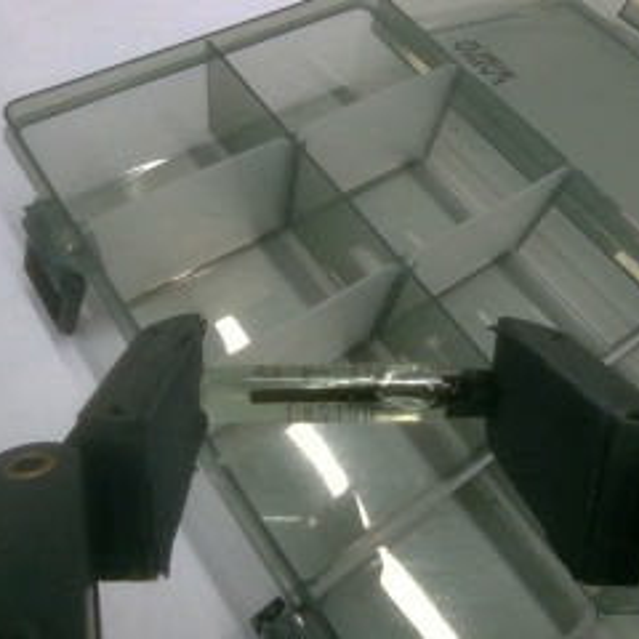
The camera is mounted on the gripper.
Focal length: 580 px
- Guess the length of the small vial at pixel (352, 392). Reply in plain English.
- The estimated length of the small vial at pixel (352, 392) is 4.2 centimetres.
